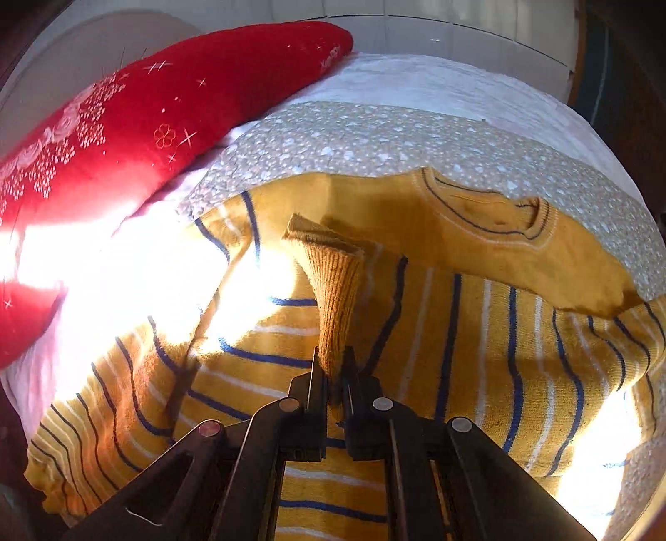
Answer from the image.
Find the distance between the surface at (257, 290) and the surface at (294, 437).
13.5 cm.
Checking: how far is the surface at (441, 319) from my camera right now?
15.0 cm.
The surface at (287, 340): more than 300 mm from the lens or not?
No.
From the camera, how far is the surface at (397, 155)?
24.6 cm.
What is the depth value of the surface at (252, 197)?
19.4 cm.
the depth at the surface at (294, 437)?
6.9 cm.
